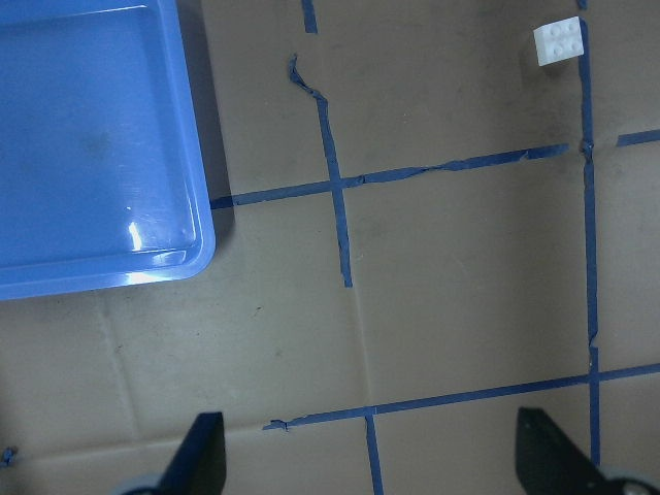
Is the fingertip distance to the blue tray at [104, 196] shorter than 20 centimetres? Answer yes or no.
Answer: No.
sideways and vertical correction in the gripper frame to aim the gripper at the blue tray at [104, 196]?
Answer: Left 22.7 centimetres, then up 7.3 centimetres.
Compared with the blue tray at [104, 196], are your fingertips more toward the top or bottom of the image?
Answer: Bottom.
